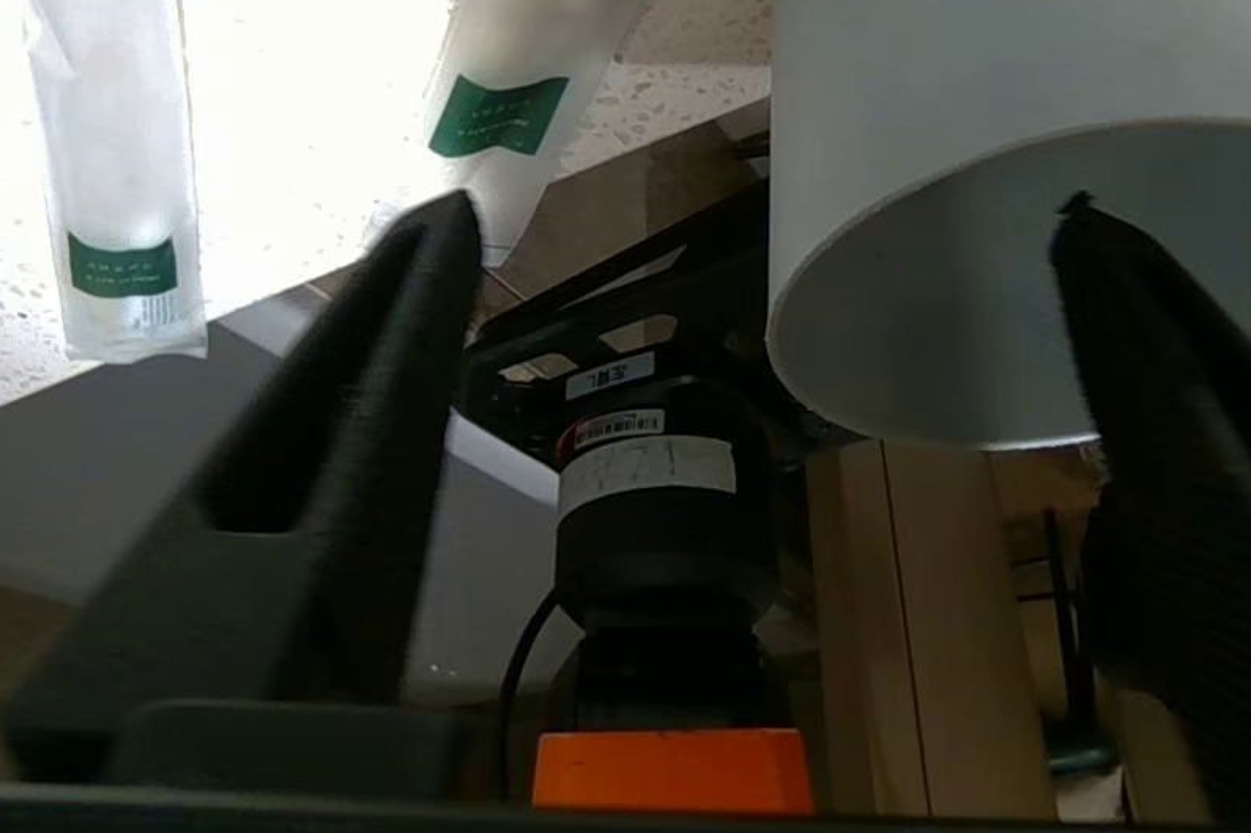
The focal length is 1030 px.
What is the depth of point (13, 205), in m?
0.28
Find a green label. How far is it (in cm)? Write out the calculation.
Location: (493, 118)
Edge pixels: (442, 117), (552, 118)
Size in the image = √((552 - 442)² + (118 - 117)²) = 110 px
Real size ≈ 2.6 cm
Distance = focal length × real size / size in the image = 1030 × 2.6 / 110 = 24.3 cm
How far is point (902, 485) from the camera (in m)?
1.30
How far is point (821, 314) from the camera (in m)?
0.15
